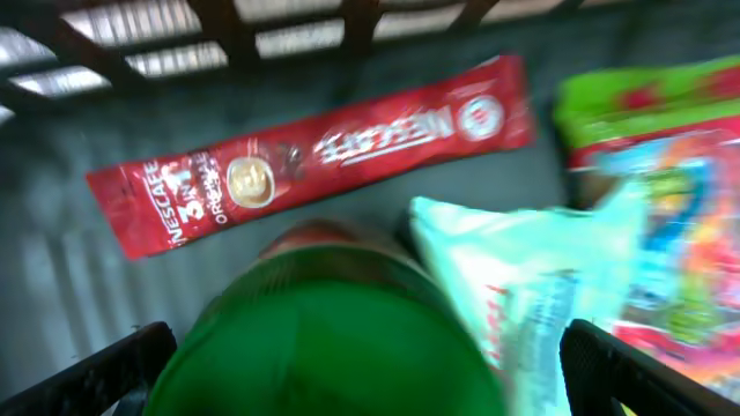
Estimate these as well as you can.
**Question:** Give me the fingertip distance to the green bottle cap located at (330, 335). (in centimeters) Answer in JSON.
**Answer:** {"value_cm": 3.9}

